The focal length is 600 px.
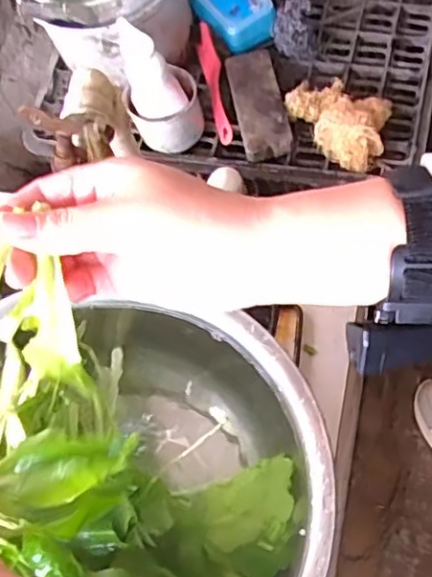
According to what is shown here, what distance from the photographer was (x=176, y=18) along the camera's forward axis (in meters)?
0.776

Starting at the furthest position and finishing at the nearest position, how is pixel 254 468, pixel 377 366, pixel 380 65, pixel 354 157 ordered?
pixel 380 65 → pixel 354 157 → pixel 254 468 → pixel 377 366

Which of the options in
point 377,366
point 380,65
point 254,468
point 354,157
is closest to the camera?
point 377,366

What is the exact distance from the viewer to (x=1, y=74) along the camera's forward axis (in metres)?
1.129

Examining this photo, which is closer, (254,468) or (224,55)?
(254,468)

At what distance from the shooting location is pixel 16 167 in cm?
106.2

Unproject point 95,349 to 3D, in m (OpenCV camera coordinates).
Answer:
(-0.110, 0.061, 0.582)

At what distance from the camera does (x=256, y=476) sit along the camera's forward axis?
50.3 centimetres

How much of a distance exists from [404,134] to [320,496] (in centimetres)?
47.6

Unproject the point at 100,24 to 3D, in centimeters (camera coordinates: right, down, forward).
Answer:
(-11.7, -27.7, 71.3)

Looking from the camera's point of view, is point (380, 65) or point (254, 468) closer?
point (254, 468)

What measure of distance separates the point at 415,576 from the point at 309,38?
2.269ft

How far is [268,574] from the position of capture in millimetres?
453

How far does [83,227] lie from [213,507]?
0.968ft

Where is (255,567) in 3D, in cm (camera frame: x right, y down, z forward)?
(3.1, 22.5, 45.6)

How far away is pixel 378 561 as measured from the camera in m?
0.730

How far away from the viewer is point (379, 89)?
0.778 m

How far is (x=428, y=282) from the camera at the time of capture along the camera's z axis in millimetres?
287

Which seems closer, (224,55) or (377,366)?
(377,366)

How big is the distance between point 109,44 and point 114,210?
0.481 meters

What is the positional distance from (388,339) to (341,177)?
41.1cm

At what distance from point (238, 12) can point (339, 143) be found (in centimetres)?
23.2

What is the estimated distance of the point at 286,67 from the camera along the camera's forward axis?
0.801 metres
